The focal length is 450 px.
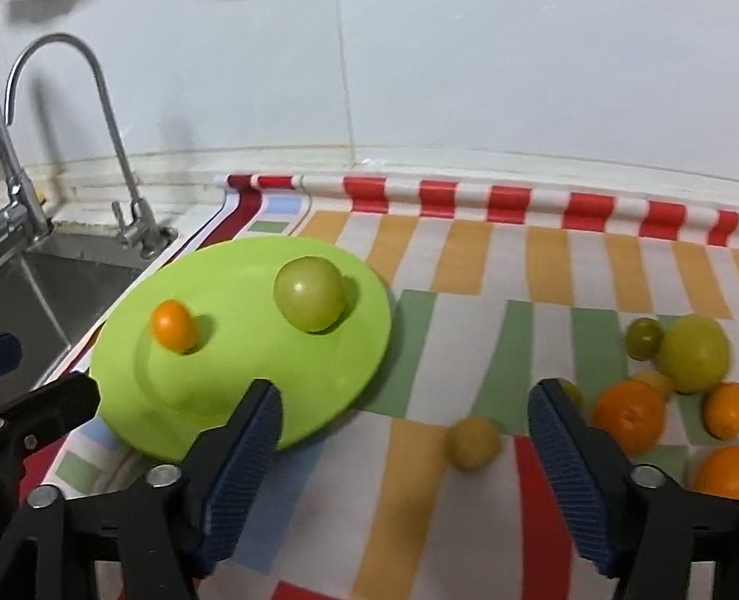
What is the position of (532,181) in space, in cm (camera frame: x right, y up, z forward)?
(14.5, 10.5, 37.5)

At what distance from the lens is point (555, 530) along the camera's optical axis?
0.615 feet

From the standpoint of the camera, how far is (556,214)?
37.9cm

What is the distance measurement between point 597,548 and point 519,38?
1.201 ft

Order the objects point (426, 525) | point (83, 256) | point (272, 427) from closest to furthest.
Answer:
point (272, 427) < point (426, 525) < point (83, 256)

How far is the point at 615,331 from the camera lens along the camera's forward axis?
28.2 centimetres

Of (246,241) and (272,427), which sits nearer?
(272,427)

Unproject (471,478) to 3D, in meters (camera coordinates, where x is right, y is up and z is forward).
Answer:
(0.051, -0.094, 0.219)

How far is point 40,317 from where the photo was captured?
0.397m

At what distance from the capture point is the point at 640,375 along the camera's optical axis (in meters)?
0.225

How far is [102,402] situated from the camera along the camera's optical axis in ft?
0.826

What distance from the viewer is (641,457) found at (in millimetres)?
207

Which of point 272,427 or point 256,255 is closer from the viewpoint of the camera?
point 272,427

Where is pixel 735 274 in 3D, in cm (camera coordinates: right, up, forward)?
(32.4, 1.6, 30.4)

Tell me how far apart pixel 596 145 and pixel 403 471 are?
31.6cm

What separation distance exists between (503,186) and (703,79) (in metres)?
0.213

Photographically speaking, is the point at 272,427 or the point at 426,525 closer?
the point at 272,427

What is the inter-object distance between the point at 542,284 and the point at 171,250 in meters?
0.356

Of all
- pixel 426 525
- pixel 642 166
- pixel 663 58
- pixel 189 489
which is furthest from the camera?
pixel 642 166

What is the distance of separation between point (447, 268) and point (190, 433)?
0.229 meters

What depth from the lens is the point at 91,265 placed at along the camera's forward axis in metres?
0.467

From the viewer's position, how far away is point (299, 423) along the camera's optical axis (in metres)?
0.239

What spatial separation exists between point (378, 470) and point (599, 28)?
0.360 metres
